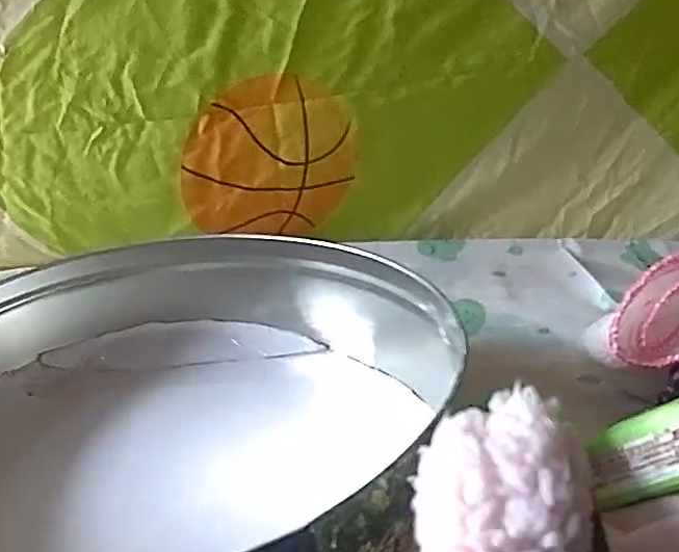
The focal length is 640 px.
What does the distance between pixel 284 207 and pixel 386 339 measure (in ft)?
0.843

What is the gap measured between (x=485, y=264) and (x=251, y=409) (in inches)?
10.22

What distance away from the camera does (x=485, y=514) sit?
8.0 cm

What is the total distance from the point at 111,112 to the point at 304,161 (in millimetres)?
167

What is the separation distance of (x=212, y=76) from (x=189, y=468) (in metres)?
0.327

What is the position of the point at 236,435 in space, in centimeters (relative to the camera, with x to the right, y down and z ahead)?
(-4.7, 6.7, 27.1)

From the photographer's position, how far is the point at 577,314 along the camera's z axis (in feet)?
1.274

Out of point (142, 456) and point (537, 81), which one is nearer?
point (142, 456)

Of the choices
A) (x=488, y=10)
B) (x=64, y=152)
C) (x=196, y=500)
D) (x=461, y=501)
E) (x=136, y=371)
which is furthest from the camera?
(x=64, y=152)

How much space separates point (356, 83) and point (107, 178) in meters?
0.218

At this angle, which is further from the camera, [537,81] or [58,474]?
[537,81]

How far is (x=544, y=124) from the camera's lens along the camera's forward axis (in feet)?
1.656

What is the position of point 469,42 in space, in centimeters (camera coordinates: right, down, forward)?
(9.3, -18.5, 46.9)

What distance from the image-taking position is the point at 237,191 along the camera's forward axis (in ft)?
1.696

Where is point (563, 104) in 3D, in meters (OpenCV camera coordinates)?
(0.180, -0.148, 0.496)

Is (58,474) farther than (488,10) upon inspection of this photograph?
No

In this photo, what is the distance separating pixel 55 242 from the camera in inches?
21.06

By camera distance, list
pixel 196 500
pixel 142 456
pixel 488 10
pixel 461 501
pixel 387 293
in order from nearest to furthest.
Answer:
pixel 461 501
pixel 196 500
pixel 142 456
pixel 387 293
pixel 488 10

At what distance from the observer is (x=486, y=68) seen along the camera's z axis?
1.569 feet

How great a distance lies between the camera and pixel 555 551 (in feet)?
0.251

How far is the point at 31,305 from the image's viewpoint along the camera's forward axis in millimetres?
330

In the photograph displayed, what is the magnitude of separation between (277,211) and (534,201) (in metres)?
0.222

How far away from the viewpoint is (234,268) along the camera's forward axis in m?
0.344
